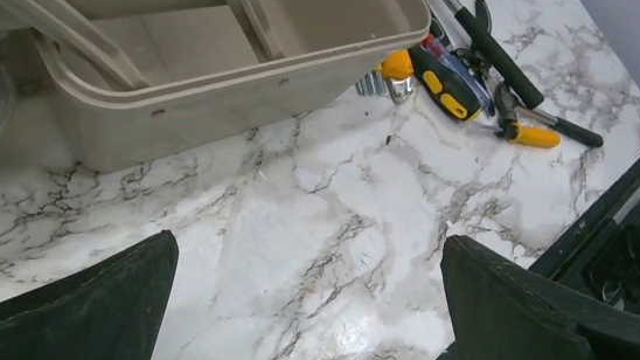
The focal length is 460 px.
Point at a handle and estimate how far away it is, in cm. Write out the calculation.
Position in the image: (484, 41)
Opposite edges: (459, 11), (538, 105)
Size in pixels = sqrt((538 - 459)^2 + (105 - 11)^2) = 123 px
Actual size ≈ 12.6 cm
Depth = focal length * actual size / size in pixels = 460 * 12.6 / 123 = 47.1 cm
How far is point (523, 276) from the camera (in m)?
0.104
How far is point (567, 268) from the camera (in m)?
0.437
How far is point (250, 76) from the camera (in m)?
0.203
